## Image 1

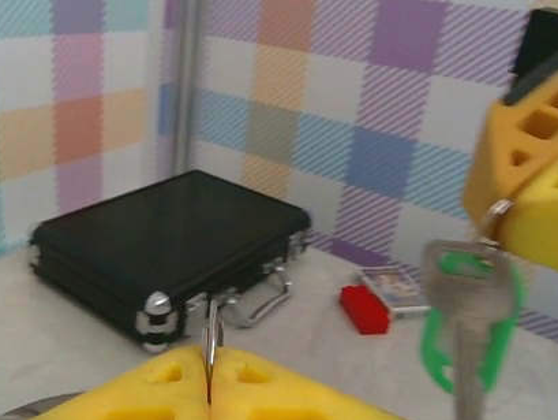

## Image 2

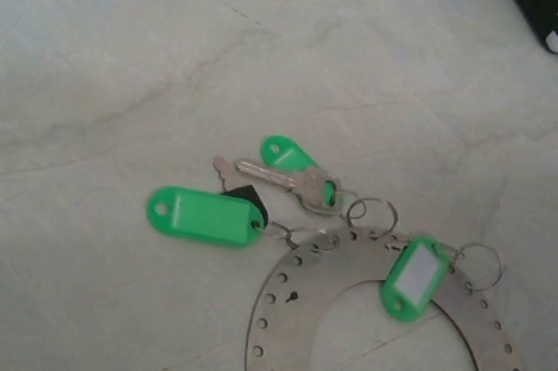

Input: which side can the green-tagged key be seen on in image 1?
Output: right
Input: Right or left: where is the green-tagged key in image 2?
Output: left
